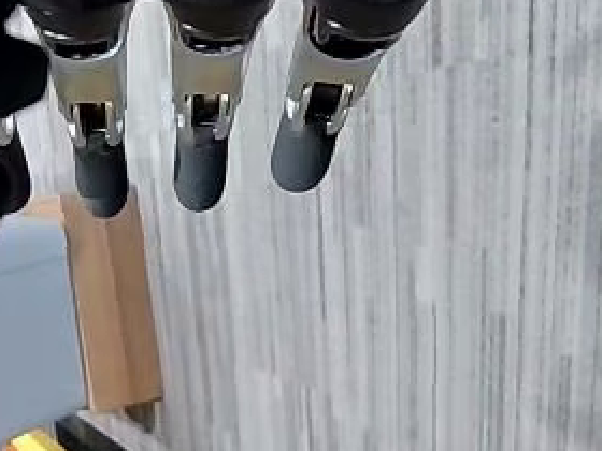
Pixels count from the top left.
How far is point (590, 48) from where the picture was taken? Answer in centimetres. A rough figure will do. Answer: 58 cm.
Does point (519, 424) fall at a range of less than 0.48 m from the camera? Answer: No
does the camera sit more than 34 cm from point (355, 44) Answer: No
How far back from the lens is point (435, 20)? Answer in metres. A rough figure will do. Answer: That's 0.66 m.
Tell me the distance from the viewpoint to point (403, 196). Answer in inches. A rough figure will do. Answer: Looks like 29 in.
